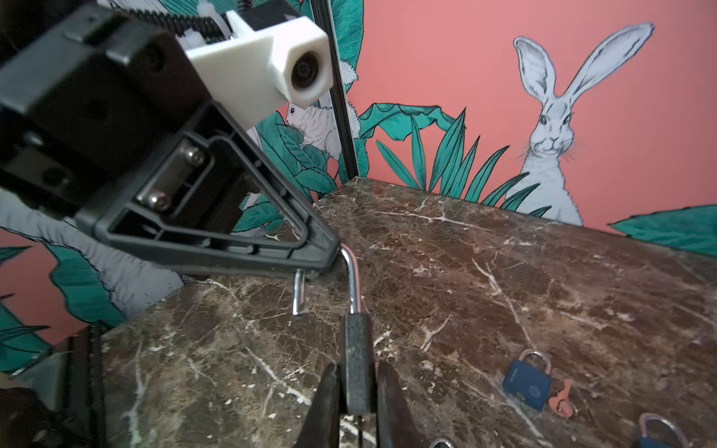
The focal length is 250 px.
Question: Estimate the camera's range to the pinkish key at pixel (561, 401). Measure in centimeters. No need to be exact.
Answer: 26 centimeters

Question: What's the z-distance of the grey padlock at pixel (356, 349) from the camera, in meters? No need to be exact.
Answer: 0.09 meters

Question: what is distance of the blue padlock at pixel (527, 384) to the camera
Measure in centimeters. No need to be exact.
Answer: 27 centimeters

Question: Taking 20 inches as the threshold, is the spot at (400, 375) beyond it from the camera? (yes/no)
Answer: No

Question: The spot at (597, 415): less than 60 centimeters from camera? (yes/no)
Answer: Yes

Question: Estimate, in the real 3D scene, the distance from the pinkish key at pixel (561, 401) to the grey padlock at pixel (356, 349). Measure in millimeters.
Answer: 308 millimeters

